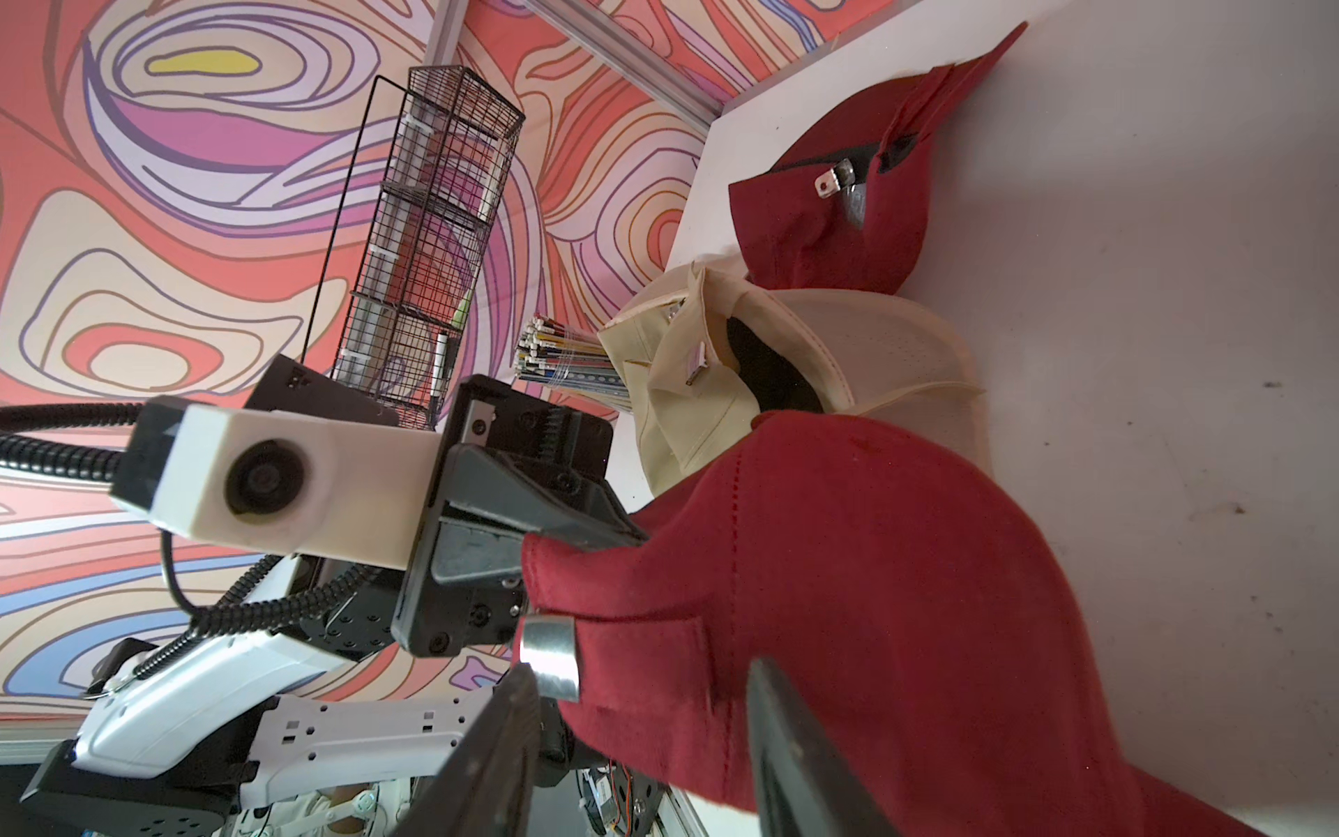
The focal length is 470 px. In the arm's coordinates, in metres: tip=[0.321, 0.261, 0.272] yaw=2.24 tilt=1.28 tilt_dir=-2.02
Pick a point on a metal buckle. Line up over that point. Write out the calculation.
Metal buckle: at (551, 653)
Going straight down, the gripper lands at: (694, 688)
Gap right in the image: about -0.029 m
Gap up in the image: about 0.007 m
Image right, in the arm's axes = (cos(yaw), sin(yaw)) = (cos(2.24), sin(2.24)) = (-0.620, 0.784)
Image up, in the arm's axes = (-sin(yaw), cos(yaw)) = (-0.784, -0.620)
Move = gap right * image right + gap up * image up = -0.029 * (-0.620, 0.784) + 0.007 * (-0.784, -0.620) = (0.012, -0.027) m
New position = tip + move = (0.321, 0.261) + (0.012, -0.027) = (0.333, 0.234) m
Length of the move = sqrt(0.012^2 + (-0.027)^2) = 0.030 m
Lined up already (within 0.02 m)? 0.030 >= 0.02, so no
